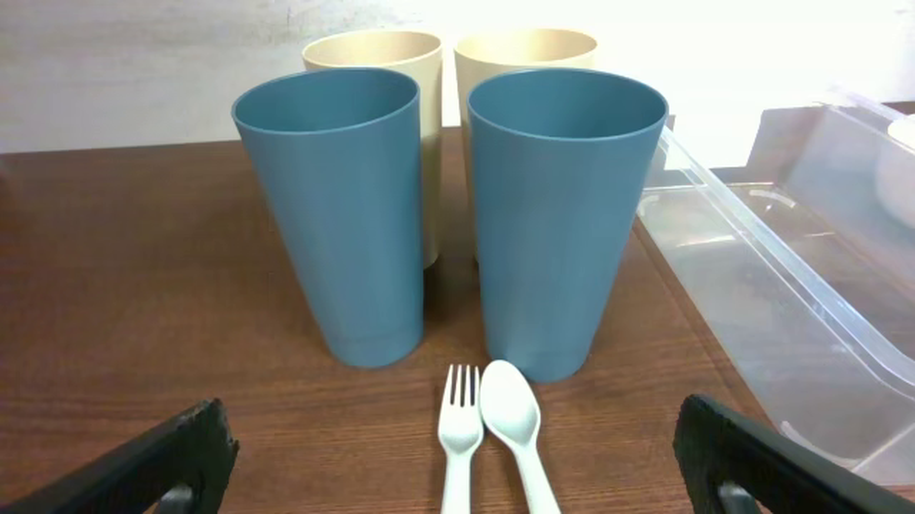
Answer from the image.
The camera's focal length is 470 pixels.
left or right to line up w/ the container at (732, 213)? Right.
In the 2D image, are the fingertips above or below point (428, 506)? The fingertips appear above point (428, 506) in the 2D image.
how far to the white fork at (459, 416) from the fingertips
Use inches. I estimate 7.2 inches.
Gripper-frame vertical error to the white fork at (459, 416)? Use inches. Move 5.0 inches down.
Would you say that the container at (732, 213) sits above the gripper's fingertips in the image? Yes.
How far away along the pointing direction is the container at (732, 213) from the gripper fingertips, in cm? 16.0 centimetres from the fingertips.
